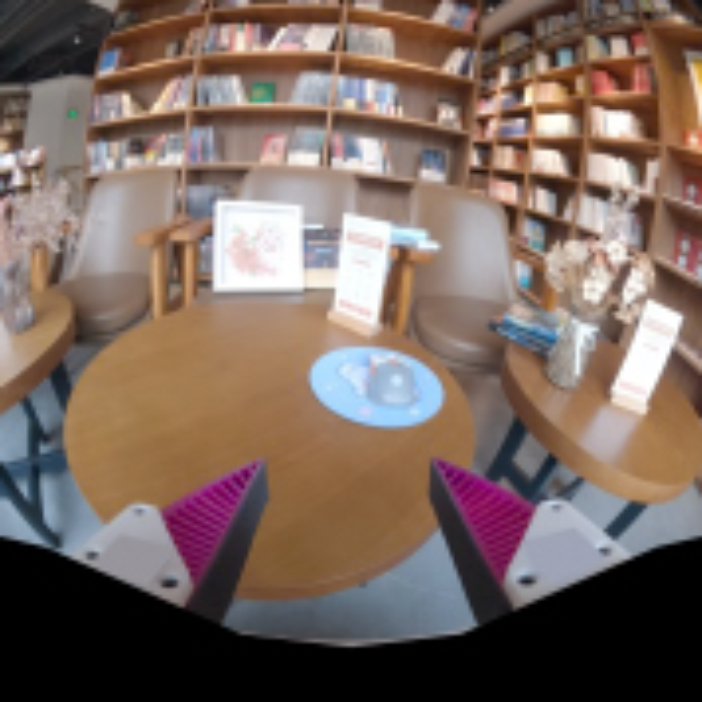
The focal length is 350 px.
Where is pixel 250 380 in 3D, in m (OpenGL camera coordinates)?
(-0.145, -0.044, -0.486)

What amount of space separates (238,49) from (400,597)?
8.400 ft

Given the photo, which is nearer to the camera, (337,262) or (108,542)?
(108,542)

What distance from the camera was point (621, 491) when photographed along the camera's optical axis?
367 millimetres

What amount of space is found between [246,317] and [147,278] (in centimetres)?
67.6

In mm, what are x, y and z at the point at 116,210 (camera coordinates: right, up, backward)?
(-927, 537, -1038)

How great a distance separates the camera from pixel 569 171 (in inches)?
85.72

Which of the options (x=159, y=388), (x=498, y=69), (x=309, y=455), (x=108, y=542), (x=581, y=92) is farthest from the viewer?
(x=498, y=69)

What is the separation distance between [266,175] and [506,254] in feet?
3.28

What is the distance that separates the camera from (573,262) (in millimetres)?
456

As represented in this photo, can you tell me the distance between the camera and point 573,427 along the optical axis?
464 millimetres

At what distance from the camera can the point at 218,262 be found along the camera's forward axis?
0.96 meters

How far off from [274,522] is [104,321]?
0.82 m

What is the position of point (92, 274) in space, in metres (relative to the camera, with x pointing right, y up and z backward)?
(-1.020, 0.288, -1.049)

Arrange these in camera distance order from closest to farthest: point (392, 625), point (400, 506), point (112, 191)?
point (400, 506) < point (392, 625) < point (112, 191)

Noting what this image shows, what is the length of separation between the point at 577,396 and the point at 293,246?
904 millimetres

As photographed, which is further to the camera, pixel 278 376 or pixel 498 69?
pixel 498 69

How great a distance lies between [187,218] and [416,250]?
0.80m

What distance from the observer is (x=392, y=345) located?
2.088ft

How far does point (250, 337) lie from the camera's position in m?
0.59

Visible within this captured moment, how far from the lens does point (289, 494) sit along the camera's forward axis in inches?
12.83

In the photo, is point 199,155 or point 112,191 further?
point 199,155

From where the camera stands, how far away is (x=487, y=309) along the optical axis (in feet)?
3.87
